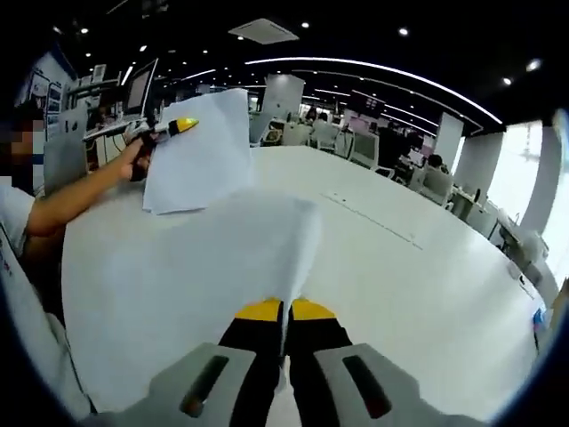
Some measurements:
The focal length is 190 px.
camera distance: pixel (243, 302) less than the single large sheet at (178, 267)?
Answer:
Yes.
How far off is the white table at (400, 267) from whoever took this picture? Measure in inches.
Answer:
About 11.0 inches.
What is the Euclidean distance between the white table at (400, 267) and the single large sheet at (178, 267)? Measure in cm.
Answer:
About 34.5 centimeters.
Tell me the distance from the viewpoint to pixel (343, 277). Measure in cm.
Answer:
About 24.4 centimeters.
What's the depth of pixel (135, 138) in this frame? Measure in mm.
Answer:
About 274 millimeters.
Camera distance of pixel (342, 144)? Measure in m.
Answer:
About 3.557 meters.
